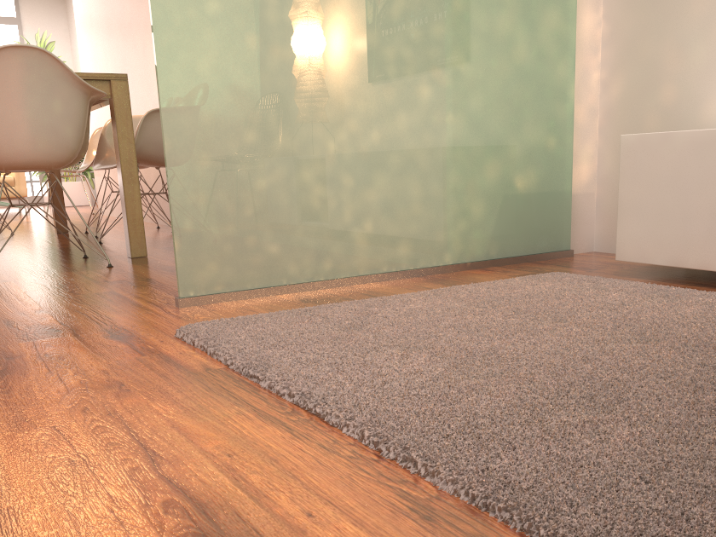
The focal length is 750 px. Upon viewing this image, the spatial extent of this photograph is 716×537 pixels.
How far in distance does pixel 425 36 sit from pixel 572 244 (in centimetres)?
104

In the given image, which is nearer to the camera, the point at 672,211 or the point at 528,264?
the point at 672,211

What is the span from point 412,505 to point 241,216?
1543 millimetres

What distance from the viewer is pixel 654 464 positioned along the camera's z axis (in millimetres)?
863

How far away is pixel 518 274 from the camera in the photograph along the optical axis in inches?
101

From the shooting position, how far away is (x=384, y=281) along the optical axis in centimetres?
252

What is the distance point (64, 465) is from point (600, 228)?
2.51 meters

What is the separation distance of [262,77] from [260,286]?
608mm

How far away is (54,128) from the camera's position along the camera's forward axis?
3085 millimetres

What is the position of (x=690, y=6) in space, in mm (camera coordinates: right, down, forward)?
(1133, -885, 2654)

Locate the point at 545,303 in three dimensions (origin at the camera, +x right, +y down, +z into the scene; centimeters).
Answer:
(48, 9, 190)

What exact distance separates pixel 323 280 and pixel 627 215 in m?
0.98

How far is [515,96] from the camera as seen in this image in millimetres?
2750

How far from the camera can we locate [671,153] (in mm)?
2231

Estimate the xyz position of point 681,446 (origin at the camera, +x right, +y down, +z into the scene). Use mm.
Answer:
(410, 224, 928)

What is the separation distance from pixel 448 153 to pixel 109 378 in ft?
5.05

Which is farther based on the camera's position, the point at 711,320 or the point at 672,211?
the point at 672,211

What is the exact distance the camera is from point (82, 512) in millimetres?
859

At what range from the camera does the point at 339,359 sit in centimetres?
144

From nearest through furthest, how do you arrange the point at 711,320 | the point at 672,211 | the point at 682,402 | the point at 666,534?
the point at 666,534, the point at 682,402, the point at 711,320, the point at 672,211

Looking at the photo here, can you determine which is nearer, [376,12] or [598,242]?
[376,12]

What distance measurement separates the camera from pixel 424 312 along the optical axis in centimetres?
185

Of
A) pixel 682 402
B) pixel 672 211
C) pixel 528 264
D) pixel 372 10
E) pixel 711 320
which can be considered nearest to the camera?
pixel 682 402
